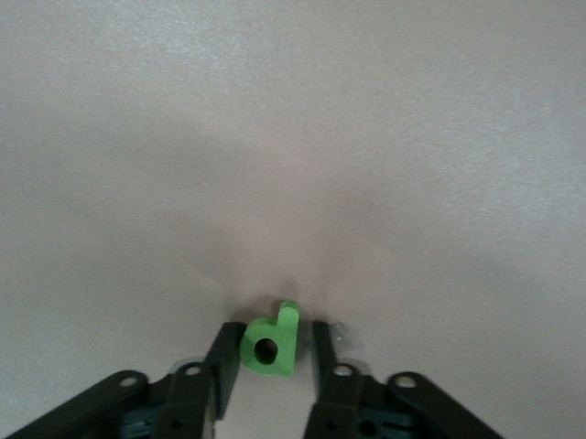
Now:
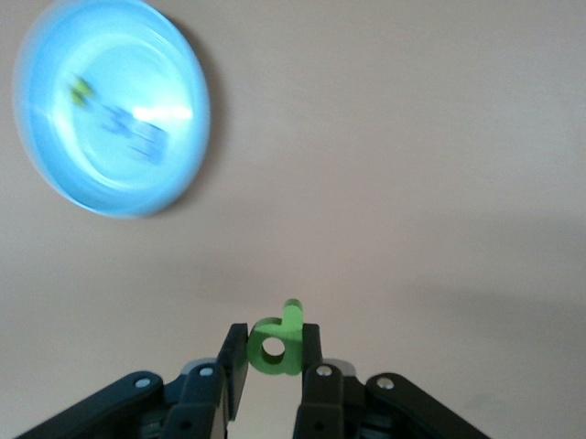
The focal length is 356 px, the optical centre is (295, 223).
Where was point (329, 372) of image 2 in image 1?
on the gripper
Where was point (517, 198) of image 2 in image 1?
out of view
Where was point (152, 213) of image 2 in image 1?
out of view
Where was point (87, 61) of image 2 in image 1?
out of view
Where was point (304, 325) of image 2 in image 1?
on the gripper
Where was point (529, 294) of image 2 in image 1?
[523, 139]
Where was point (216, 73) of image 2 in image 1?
out of view
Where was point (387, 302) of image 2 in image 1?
[231, 68]
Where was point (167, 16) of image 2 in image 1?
out of view
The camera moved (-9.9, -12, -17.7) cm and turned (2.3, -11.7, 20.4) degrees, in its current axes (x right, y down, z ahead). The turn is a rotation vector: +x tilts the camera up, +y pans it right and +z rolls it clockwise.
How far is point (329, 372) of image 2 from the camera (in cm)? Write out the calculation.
Same point in image 1: it moves with the camera, so can't triangulate
Estimated depth ≈ 11.7 cm
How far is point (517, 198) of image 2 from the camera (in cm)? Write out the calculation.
Same point in image 1: out of view, so can't triangulate
Estimated depth ≈ 28.4 cm
